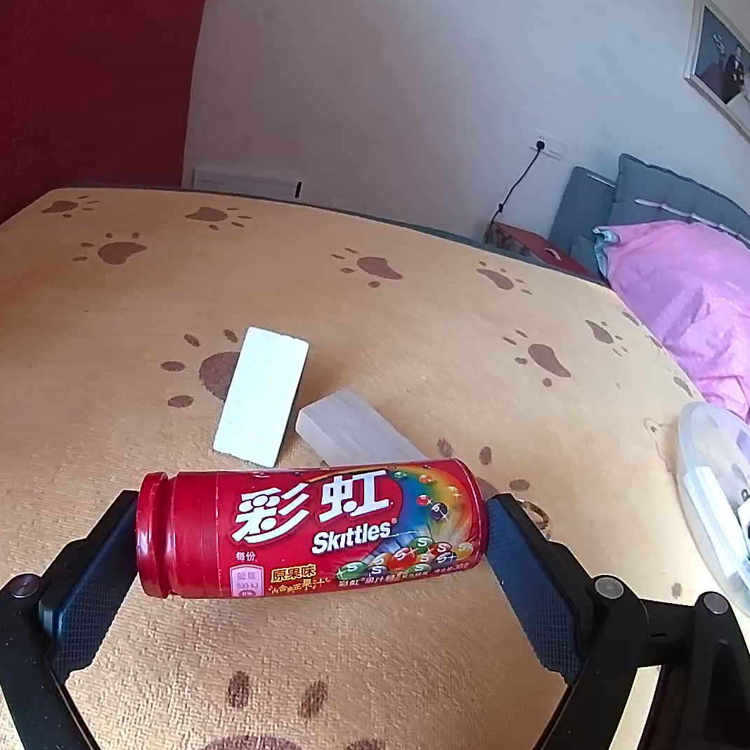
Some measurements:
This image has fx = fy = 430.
the white block at <269, 368> breadth: 3cm
the white block at <269, 368> size along longest axis: 6cm
range to the white block at <269, 368>: 19cm
